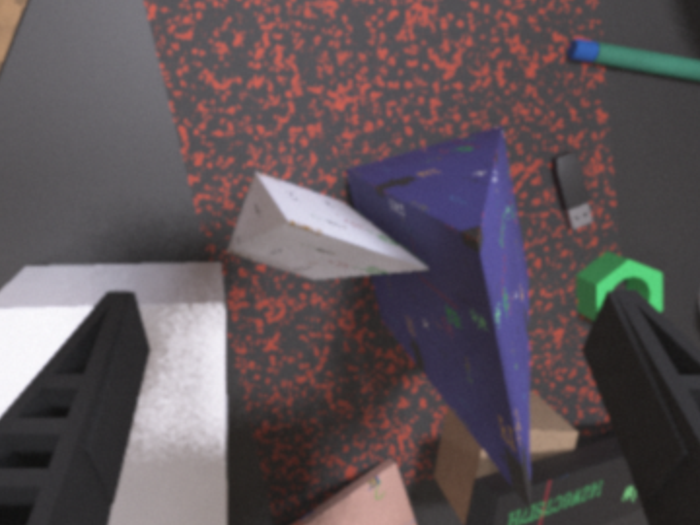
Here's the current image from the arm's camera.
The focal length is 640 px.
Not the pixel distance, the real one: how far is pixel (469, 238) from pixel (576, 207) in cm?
20

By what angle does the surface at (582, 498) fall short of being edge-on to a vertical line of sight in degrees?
66

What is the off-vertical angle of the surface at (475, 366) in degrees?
0

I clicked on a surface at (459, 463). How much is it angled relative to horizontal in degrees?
90

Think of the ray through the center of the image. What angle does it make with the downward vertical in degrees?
19

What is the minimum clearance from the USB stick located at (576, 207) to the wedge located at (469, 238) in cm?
2

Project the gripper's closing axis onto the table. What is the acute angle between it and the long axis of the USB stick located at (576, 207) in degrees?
70

